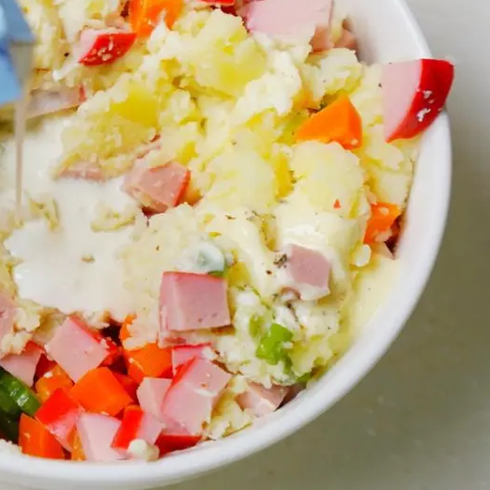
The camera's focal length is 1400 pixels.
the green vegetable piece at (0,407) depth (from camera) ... 13.1 inches.
